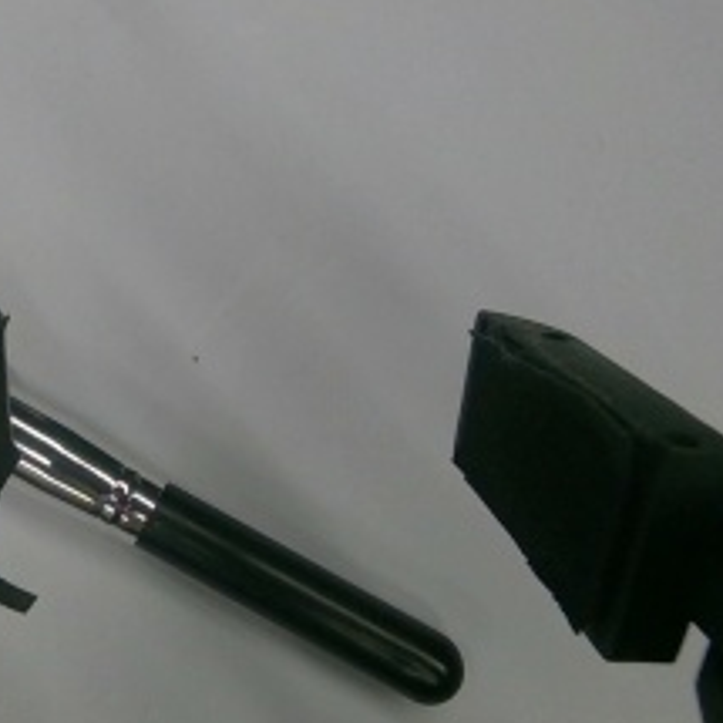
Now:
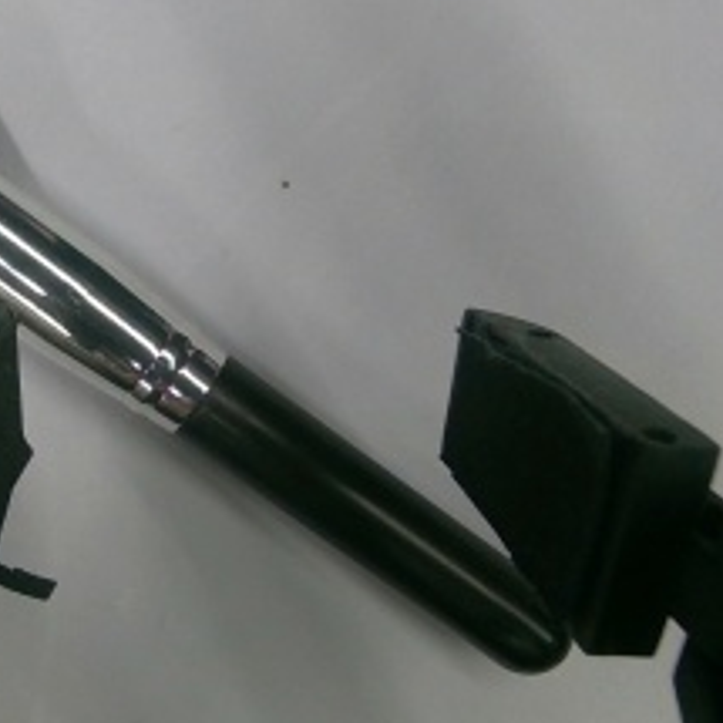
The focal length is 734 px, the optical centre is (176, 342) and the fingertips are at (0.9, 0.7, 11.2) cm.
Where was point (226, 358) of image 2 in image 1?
[166, 484]
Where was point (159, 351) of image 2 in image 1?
[116, 482]
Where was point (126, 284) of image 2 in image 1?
[87, 438]
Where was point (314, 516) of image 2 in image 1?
[246, 592]
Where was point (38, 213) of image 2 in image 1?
[24, 399]
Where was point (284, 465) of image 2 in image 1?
[217, 555]
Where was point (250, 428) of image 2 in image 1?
[189, 531]
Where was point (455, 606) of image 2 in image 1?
[362, 650]
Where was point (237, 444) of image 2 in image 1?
[180, 543]
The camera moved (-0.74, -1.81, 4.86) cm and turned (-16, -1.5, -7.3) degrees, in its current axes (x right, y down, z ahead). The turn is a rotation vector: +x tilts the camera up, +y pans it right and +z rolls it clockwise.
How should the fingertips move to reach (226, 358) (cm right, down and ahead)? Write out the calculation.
In image 1: (166, 484)
Lens distortion: small
Corrected for the turn = (166, 484) rotated by (16, 1.5, 7.3) degrees = (181, 276)
Shift in y = 276 - 358 = -82 px
Pixels from centre = 276 - 342 = -66 px
Depth = (focal length * move down - pixels from centre * move ahead) / shift = (734 * (-1.81) - (-66) * 4.86) / (-82) = (-1328.54 - (-320.76)) / (-82) = -1007.78 / (-82) = 12.3 cm
Right of the camera = (x - centre x) * depth / focal length = (226 - 176) * 12.3 / 734 = 0.8 cm
Down from the camera = (y - centre y) * depth / focal length = (358 - 342) * 12.3 / 734 = 0.3 cm
From the fingertips = (right, down, depth) - fingertips = (0.8, 0.3, 12.3) - (0.9, 0.7, 11.2) = (-0.1, -0.4, 1.1) cm
Between the fingers? maybe
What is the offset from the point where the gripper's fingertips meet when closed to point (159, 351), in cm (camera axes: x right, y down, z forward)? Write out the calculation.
In image 1: (116, 482)
Lens distortion: small
Corrected for the turn = (116, 482) rotated by (16, 1.5, 7.3) degrees = (132, 268)
Shift in y = 268 - 351 = -83 px
Pixels from centre = 268 - 342 = -74 px
Depth = (focal length * move down - pixels from centre * move ahead) / shift = (734 * (-1.81) - (-74) * 4.86) / (-83) = (-1328.54 - (-359.64)) / (-83) = -968.9 / (-83) = 11.7 cm
Right of the camera = (x - centre x) * depth / focal length = (159 - 176) * 11.7 / 734 = -0.3 cm
Down from the camera = (y - centre y) * depth / focal length = (351 - 342) * 11.7 / 734 = 0.1 cm
From the fingertips = (right, down, depth) - fingertips = (-0.3, 0.1, 11.7) - (0.9, 0.7, 11.2) = (-1.2, -0.6, 0.5) cm
Between the fingers? maybe
